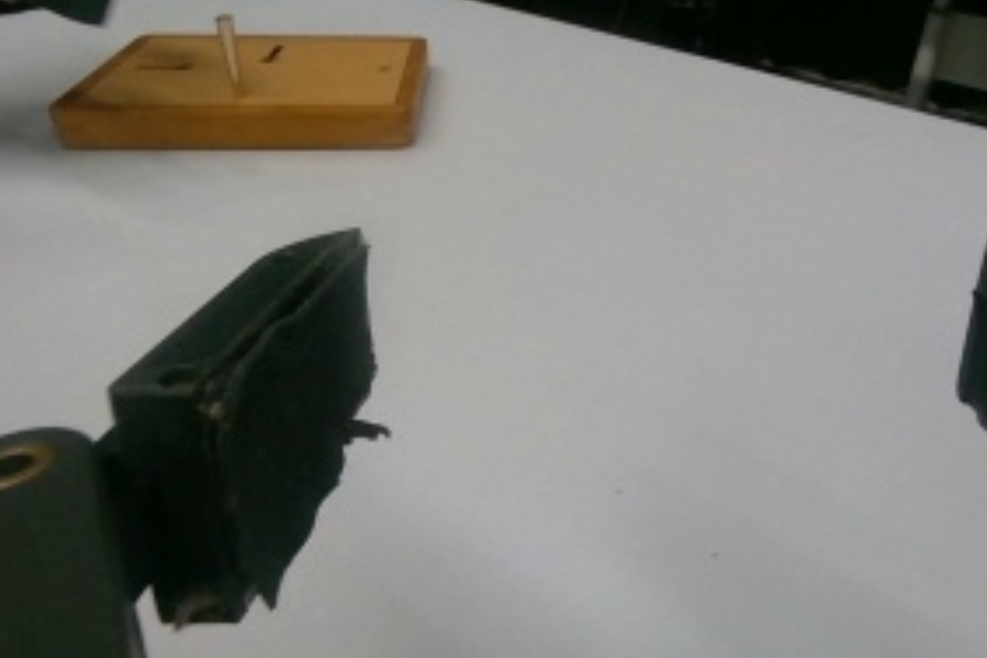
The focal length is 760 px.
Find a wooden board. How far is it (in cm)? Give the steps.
Pixel: (330, 89)
Opposite edges: (71, 91), (421, 91)
Span in the image = 421 − 71 = 350 px
Actual span ≈ 17.4 cm
Distance from the camera = focal length × actual span ÷ span in the image = 760 × 17.4 ÷ 350 = 37.8 cm
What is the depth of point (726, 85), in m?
0.492
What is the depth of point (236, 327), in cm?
7.3
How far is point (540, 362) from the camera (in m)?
0.259
